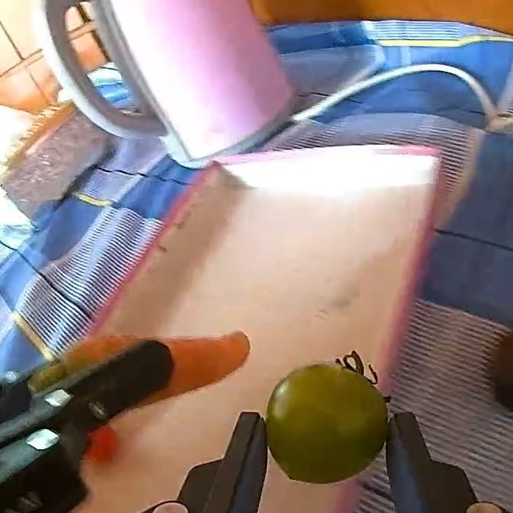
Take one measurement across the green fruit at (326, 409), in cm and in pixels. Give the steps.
True span ≈ 3.1 cm
Edges: (326, 364), (326, 482)
Apparent span = 482 − 364 = 118 px
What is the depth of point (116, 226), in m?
0.41
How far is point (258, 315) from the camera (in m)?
0.28
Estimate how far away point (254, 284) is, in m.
0.29
